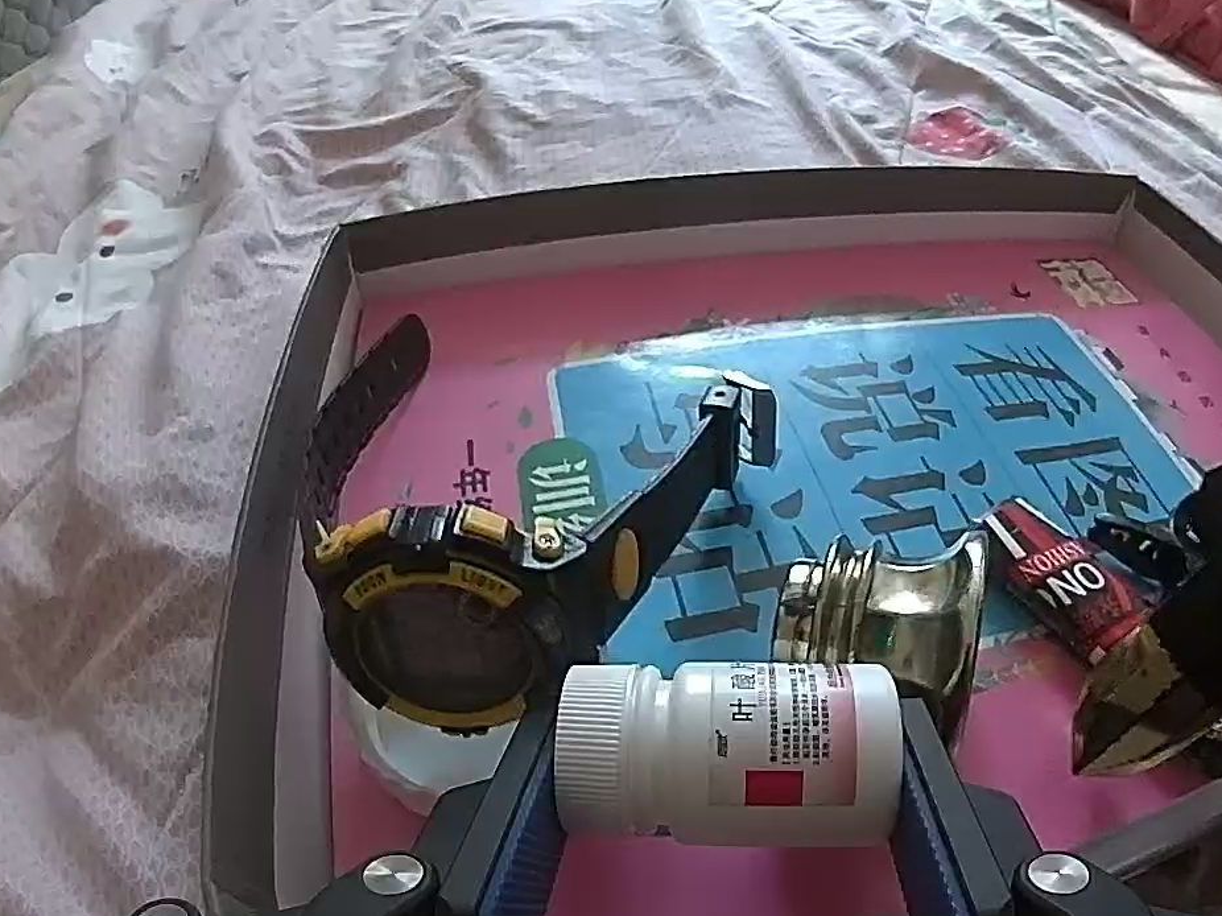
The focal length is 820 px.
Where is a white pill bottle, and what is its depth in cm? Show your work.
Location: (722, 755)
Endpoints: (555, 753), (902, 756)
Size in the image = √((902 - 555)² + (756 - 753)²) = 347 px
Actual size ≈ 4.5 cm
Depth = focal length · actual size / size in the image = 820 · 4.5 / 347 = 10.6 cm
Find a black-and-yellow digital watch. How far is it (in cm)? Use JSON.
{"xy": [451, 613], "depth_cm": 11.6}
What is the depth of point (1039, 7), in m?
0.557
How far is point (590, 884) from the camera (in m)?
0.129
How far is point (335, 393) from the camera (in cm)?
18.3
